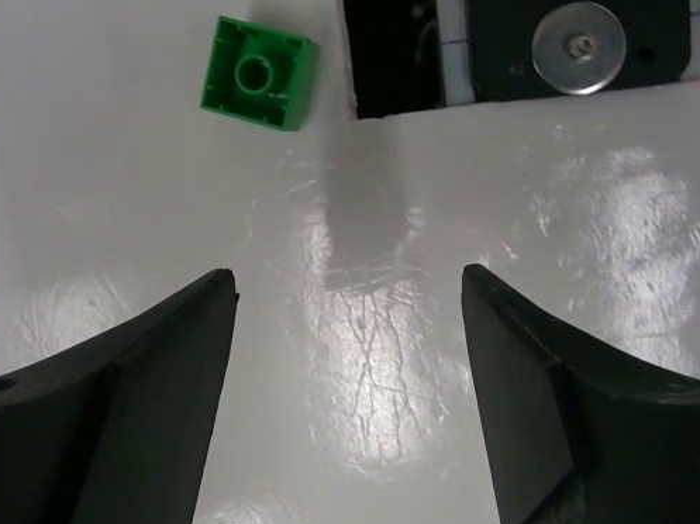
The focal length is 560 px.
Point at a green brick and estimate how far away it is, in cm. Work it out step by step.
Position in the image: (259, 76)
Edge pixels: (210, 63), (310, 86)
Apparent size = √((310 - 210)² + (86 - 63)²) = 103 px
Actual size ≈ 3.5 cm
Depth = focal length × actual size / apparent size = 560 × 3.5 / 103 = 19.0 cm
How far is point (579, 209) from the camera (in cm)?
19.8
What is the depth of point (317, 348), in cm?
21.9
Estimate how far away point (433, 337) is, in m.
0.212
